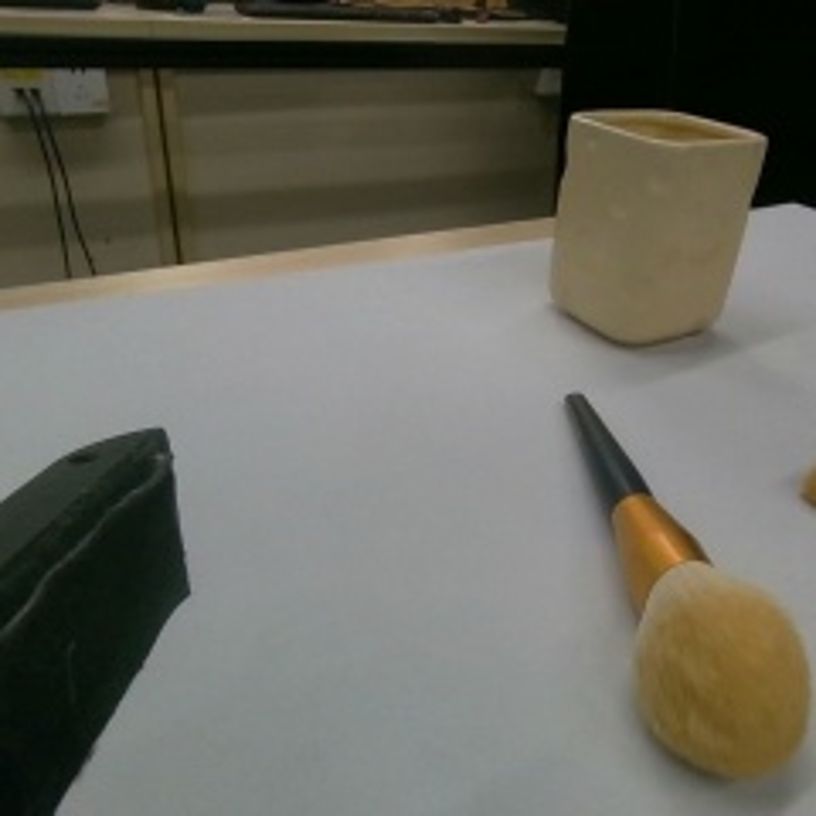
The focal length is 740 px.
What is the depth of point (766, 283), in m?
0.501
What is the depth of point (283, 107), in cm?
146.6
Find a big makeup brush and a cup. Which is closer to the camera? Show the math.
Big makeup brush: pixel (722, 664), depth ≈ 17.3 cm
Cup: pixel (661, 168), depth ≈ 34.6 cm
Comparison: 17.3 < 34.6
Closer: big makeup brush
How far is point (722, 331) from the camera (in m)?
0.430
